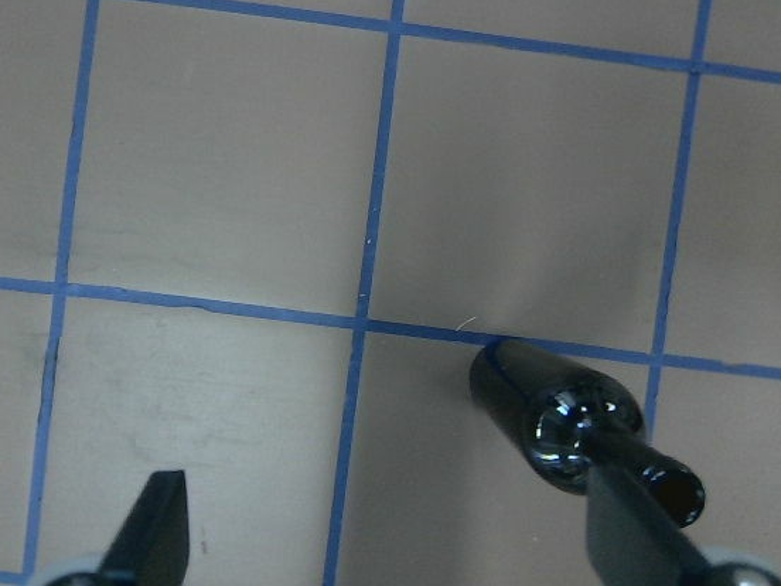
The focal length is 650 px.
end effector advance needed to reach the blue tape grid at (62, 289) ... 364 mm
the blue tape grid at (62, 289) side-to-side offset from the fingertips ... left by 228 mm
